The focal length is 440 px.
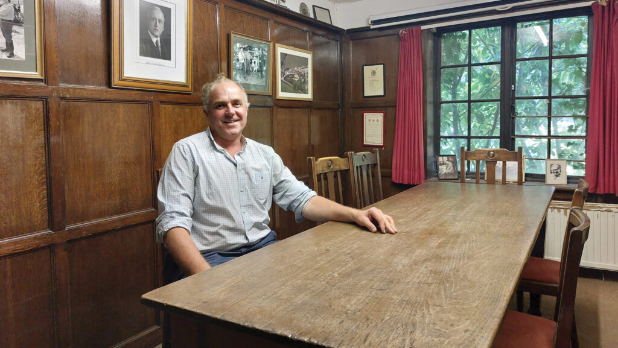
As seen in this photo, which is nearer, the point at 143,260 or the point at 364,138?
the point at 143,260

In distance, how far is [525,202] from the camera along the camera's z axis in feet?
7.37

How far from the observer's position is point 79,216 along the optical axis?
83.3 inches

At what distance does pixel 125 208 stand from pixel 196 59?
1.02 metres

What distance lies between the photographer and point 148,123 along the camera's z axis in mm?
2422

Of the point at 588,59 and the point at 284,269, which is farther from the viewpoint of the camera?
the point at 588,59

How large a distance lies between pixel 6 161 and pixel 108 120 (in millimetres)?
515

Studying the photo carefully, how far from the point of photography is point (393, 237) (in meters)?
1.56

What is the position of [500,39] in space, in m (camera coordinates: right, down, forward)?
(1.67, -1.17, 3.79)

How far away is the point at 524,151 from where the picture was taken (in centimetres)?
379

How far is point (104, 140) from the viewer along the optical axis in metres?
2.21

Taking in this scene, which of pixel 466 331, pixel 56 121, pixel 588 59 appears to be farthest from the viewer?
pixel 588 59

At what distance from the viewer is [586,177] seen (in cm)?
333

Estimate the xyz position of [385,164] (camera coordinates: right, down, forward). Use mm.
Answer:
(740, -93, 4191)

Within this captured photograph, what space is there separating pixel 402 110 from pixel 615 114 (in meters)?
1.61

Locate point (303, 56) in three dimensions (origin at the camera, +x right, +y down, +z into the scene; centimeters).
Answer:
(-5, -99, 367)

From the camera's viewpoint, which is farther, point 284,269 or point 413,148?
point 413,148

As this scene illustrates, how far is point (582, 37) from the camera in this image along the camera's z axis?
3492 millimetres

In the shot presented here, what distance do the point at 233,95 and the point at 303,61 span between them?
6.08 feet

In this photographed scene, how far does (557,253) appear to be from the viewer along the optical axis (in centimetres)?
348

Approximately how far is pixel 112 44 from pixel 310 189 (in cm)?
123

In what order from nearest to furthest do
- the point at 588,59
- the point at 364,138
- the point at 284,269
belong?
1. the point at 284,269
2. the point at 588,59
3. the point at 364,138

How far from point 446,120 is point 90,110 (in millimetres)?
3088
